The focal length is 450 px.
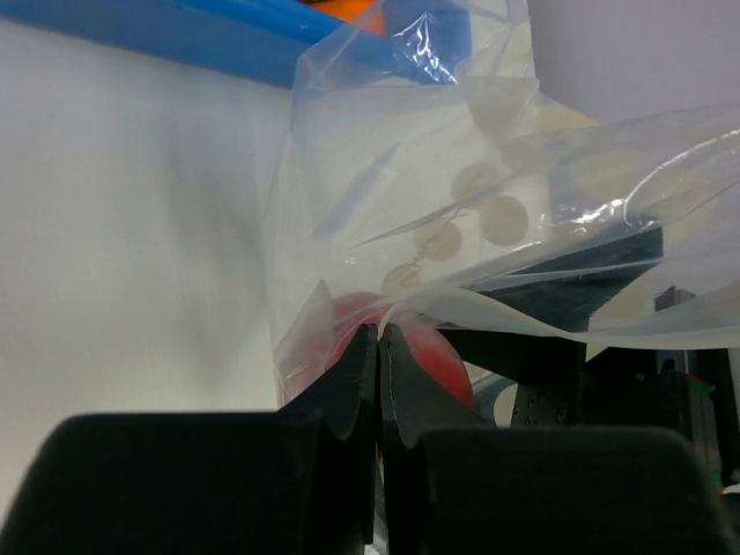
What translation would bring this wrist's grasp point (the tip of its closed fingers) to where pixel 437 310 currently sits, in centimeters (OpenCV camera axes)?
(2.4, -0.6, 3.6)

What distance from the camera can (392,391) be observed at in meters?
0.09

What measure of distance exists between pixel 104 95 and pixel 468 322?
25.0cm

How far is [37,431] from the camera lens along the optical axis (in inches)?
9.23

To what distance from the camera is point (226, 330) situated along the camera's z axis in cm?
31.2

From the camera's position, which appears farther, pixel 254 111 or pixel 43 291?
pixel 254 111

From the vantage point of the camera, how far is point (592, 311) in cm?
16.8

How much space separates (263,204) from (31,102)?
0.479 feet

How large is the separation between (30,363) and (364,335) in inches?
8.19

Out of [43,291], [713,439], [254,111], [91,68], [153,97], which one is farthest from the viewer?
[254,111]

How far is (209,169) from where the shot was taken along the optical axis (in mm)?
311

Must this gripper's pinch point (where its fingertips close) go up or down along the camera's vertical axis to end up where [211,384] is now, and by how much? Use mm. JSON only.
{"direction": "down", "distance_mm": 52}

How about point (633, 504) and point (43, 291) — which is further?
point (43, 291)

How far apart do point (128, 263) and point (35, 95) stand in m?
0.10

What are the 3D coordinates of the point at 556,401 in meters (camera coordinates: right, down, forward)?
(0.070, 0.048, 0.175)

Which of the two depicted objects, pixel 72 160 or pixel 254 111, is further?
pixel 254 111

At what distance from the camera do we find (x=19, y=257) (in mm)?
233

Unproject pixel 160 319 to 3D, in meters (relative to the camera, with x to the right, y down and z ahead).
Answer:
(-0.135, 0.026, 0.282)

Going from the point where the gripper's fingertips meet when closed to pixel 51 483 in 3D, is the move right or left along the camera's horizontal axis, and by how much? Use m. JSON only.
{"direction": "left", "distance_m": 0.024}

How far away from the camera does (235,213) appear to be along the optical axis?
0.32 meters

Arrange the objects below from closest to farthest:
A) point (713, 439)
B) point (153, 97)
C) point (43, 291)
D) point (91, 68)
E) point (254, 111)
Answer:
point (713, 439) → point (43, 291) → point (91, 68) → point (153, 97) → point (254, 111)

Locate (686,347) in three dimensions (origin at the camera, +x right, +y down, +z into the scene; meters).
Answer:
(0.092, 0.020, 0.132)

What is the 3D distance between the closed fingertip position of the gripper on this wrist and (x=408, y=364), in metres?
0.04

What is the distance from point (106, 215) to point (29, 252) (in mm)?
44

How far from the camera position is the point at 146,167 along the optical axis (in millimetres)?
281

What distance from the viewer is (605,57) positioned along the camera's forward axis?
2.158 ft
